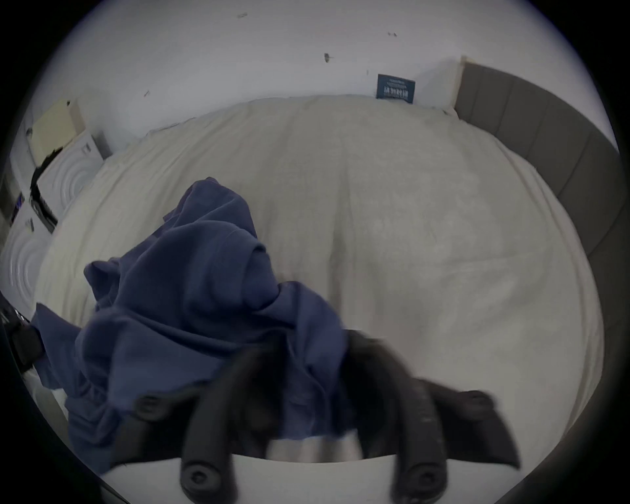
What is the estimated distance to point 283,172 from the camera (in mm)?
207

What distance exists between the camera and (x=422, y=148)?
0.798ft

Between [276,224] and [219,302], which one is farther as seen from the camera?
[276,224]

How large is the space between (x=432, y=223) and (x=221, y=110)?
2.765ft

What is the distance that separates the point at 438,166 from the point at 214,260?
0.29 m

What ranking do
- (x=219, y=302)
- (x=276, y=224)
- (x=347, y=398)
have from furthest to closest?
(x=276, y=224) → (x=219, y=302) → (x=347, y=398)

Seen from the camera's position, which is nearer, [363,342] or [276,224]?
[363,342]

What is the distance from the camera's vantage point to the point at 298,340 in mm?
92

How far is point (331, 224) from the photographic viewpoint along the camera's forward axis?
162 mm

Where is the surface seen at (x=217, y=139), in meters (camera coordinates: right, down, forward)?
(-0.201, -0.232, 0.303)

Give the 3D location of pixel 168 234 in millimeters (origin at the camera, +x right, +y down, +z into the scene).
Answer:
(-101, -13, 102)

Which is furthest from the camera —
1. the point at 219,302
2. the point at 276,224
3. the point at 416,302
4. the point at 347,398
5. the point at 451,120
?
the point at 451,120

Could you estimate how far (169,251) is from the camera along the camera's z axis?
0.10 m

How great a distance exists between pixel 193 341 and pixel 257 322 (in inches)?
1.89

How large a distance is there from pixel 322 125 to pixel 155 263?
340 millimetres

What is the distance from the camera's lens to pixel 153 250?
0.321ft

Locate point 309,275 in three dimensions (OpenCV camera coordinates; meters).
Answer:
(-0.004, 0.017, 0.138)

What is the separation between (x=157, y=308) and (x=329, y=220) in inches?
6.30

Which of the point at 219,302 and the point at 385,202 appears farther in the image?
the point at 385,202

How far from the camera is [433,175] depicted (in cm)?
20.1

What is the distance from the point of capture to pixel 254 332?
0.355ft

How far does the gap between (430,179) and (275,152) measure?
0.21 meters

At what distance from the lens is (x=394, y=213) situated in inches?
6.55
